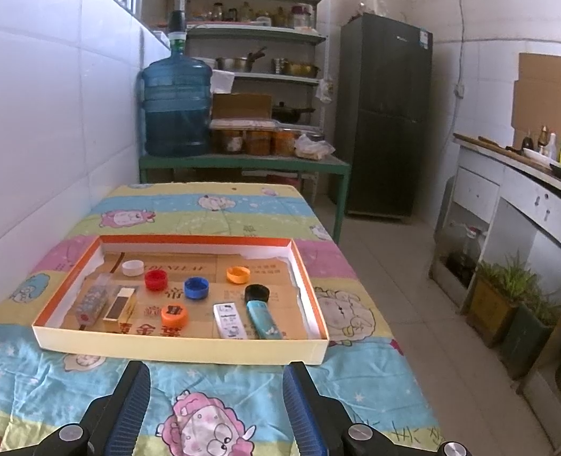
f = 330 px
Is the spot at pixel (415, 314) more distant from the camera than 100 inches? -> no
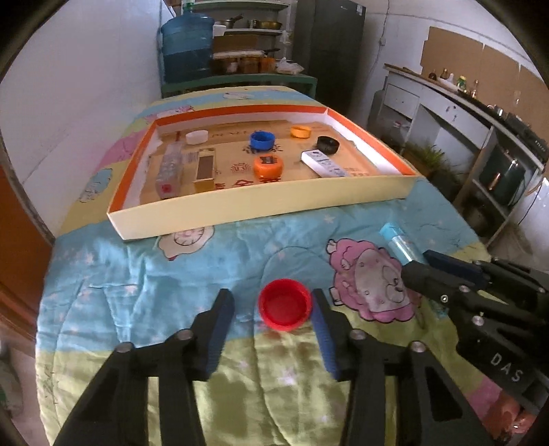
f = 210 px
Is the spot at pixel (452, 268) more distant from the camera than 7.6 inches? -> no
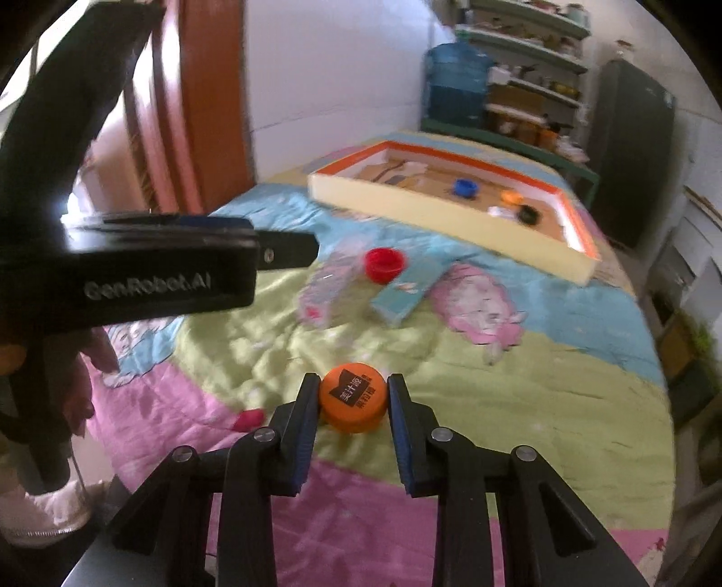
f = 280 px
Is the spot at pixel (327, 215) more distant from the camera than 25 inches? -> no
